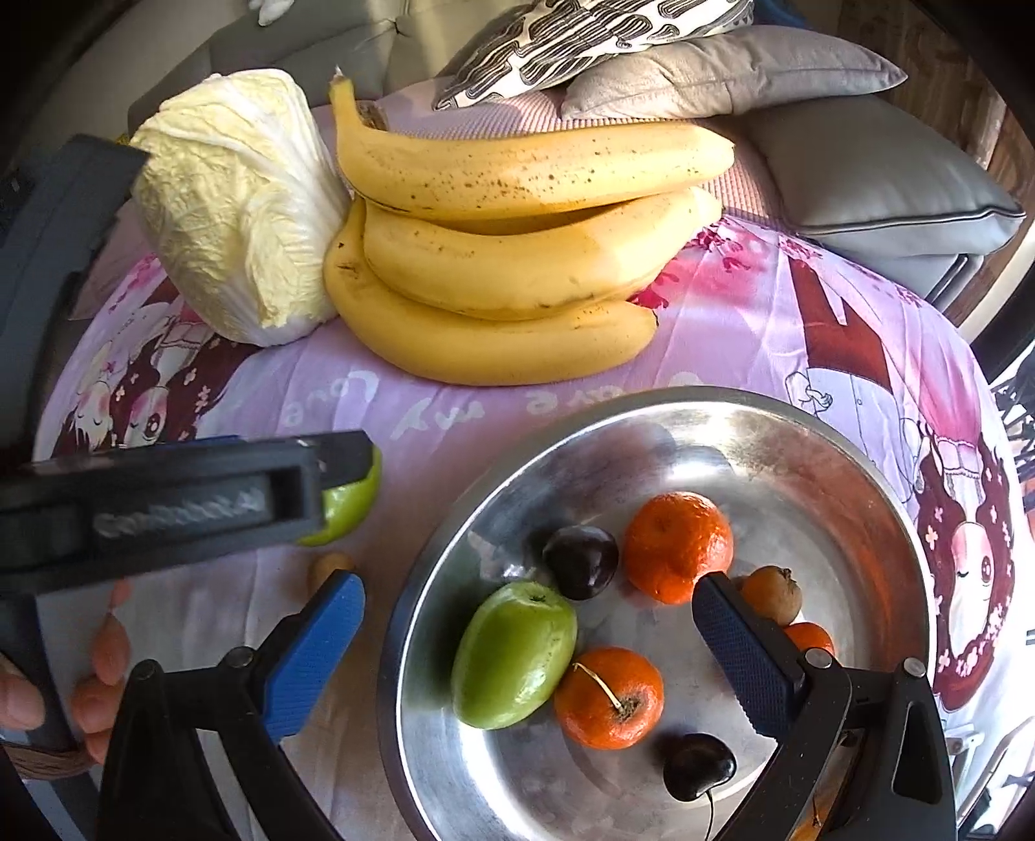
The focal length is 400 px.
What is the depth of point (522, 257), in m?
0.143
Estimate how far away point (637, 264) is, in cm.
14.8
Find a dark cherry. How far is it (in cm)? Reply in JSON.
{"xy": [580, 556], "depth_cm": 13.3}
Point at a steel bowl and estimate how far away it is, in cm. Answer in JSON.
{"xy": [806, 503], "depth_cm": 14.4}
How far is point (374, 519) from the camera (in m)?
0.160
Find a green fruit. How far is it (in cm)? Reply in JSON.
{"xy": [515, 652], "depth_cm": 11.0}
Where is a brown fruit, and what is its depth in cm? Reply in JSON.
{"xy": [770, 591], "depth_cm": 12.0}
